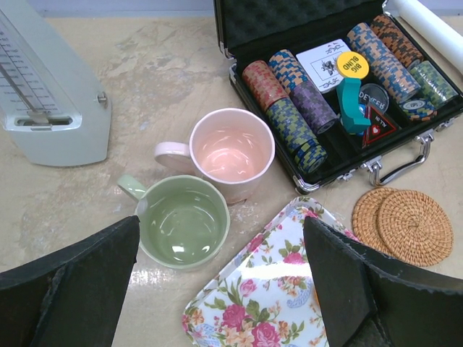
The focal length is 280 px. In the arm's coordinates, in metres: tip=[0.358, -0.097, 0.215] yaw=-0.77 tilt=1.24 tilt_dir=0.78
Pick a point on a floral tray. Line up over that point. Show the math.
Floral tray: pixel (259, 303)
Spot straight below the gripper: (217, 251)
Error right in the image ~ 0.049 m
Error up in the image ~ -0.045 m
Image right, in the arm's axes = (cos(yaw), sin(yaw)) = (cos(-0.77), sin(-0.77)) = (0.718, -0.696)
Image up, in the arm's axes = (-sin(yaw), cos(yaw)) = (0.696, 0.718)
Move = error right * image right + error up * image up = 0.049 * (0.718, -0.696) + (-0.045) * (0.696, 0.718) = (0.004, -0.066) m
Target = tip + move = (0.358, -0.097) + (0.004, -0.066) = (0.362, -0.163) m
Distance to move = sqrt(0.004**2 + (-0.066)**2) = 0.066 m
Already lined up (within 0.02 m)? 0.066 >= 0.02, so no
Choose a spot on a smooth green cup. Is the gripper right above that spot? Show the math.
Smooth green cup: pixel (182, 212)
Spot straight below the gripper: (217, 251)
Error right in the image ~ -0.042 m
Error up in the image ~ 0.056 m
Image right, in the arm's axes = (cos(yaw), sin(yaw)) = (cos(-0.77), sin(-0.77)) = (0.718, -0.696)
Image up, in the arm's axes = (-sin(yaw), cos(yaw)) = (0.696, 0.718)
Move = error right * image right + error up * image up = -0.042 * (0.718, -0.696) + 0.056 * (0.696, 0.718) = (0.009, 0.069) m
Target = tip + move = (0.358, -0.097) + (0.009, 0.069) = (0.367, -0.028) m
Distance to move = sqrt(0.009**2 + 0.069**2) = 0.070 m
Lined up (within 0.02 m)? 0.070 >= 0.02, so no
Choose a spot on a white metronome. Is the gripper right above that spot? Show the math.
White metronome: pixel (55, 105)
Spot straight below the gripper: (217, 251)
Error right in the image ~ -0.170 m
Error up in the image ~ 0.143 m
Image right, in the arm's axes = (cos(yaw), sin(yaw)) = (cos(-0.77), sin(-0.77)) = (0.718, -0.696)
Image up, in the arm's axes = (-sin(yaw), cos(yaw)) = (0.696, 0.718)
Move = error right * image right + error up * image up = -0.170 * (0.718, -0.696) + 0.143 * (0.696, 0.718) = (-0.023, 0.221) m
Target = tip + move = (0.358, -0.097) + (-0.023, 0.221) = (0.335, 0.124) m
Distance to move = sqrt((-0.023)**2 + 0.221**2) = 0.222 m
Lined up (within 0.02 m)? 0.222 >= 0.02, so no
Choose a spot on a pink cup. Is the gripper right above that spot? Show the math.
Pink cup: pixel (228, 152)
Spot straight below the gripper: (217, 251)
Error right in the image ~ 0.013 m
Error up in the image ~ 0.137 m
Image right, in the arm's axes = (cos(yaw), sin(yaw)) = (cos(-0.77), sin(-0.77)) = (0.718, -0.696)
Image up, in the arm's axes = (-sin(yaw), cos(yaw)) = (0.696, 0.718)
Move = error right * image right + error up * image up = 0.013 * (0.718, -0.696) + 0.137 * (0.696, 0.718) = (0.105, 0.089) m
Target = tip + move = (0.358, -0.097) + (0.105, 0.089) = (0.463, -0.008) m
Distance to move = sqrt(0.105**2 + 0.089**2) = 0.138 m
Lined up (within 0.02 m)? 0.138 >= 0.02, so no
